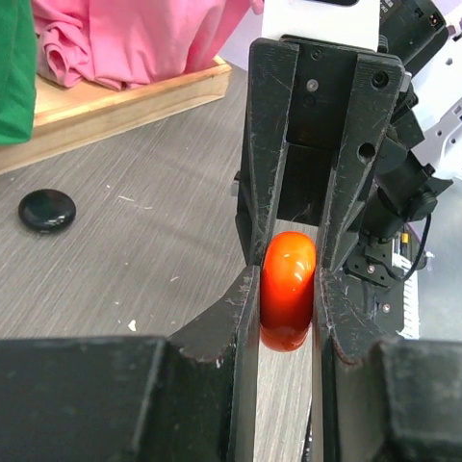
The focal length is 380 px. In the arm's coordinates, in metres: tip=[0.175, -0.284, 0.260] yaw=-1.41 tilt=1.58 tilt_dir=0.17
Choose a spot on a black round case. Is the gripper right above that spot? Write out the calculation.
Black round case: pixel (45, 211)
Spot straight below the gripper: (282, 275)
Offset right in the picture ≈ -0.167 m
Offset up in the picture ≈ 0.165 m
Picture right, in the arm's axes = (cos(yaw), sin(yaw)) = (cos(-1.41), sin(-1.41)) = (0.160, -0.987)
Picture up, in the arm's axes = (-sin(yaw), cos(yaw)) = (0.987, 0.160)
Move = offset right · picture right + offset up · picture up = -0.167 · (0.160, -0.987) + 0.165 · (0.987, 0.160) = (0.136, 0.191) m
Target = tip + move = (0.175, -0.284) + (0.136, 0.191) = (0.311, -0.093) m
Distance to move = √(0.136² + 0.191²) = 0.234 m
Lined up (within 0.02 m)? 0.234 ≥ 0.02, so no
